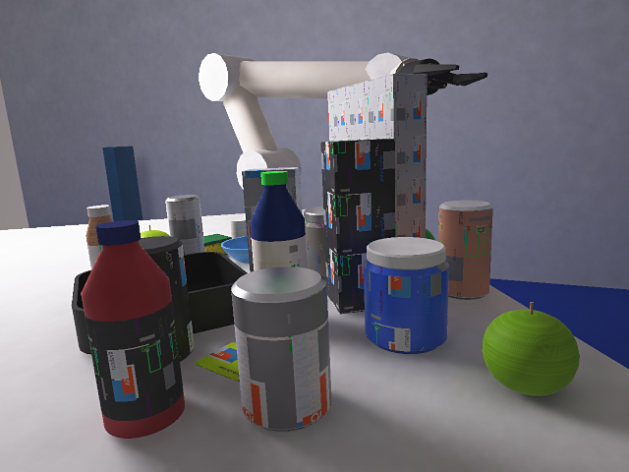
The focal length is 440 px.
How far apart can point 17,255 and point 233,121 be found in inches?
22.30

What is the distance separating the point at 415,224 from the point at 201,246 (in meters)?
0.339

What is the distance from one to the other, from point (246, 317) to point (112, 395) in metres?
0.118

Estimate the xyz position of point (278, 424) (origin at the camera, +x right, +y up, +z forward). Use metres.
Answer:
(-0.027, -0.140, 0.324)

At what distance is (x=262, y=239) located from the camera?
1.564 feet

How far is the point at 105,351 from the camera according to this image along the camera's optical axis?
31.4cm

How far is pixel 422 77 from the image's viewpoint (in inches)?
23.19

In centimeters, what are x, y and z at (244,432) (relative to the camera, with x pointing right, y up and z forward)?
(-5.4, -14.9, 33.0)

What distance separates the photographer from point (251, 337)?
314mm

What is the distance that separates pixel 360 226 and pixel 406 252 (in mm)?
108

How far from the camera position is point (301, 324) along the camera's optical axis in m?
0.310

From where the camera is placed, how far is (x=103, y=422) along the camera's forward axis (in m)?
0.340

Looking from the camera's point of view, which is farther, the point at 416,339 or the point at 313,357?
the point at 416,339

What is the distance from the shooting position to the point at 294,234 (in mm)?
479

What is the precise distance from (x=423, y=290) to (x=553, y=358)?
0.122 meters

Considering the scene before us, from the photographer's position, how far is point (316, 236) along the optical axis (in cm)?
64.0

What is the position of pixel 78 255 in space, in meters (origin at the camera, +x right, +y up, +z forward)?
(-0.497, -0.040, 0.907)

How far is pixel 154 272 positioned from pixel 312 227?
1.107 feet

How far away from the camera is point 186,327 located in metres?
0.441
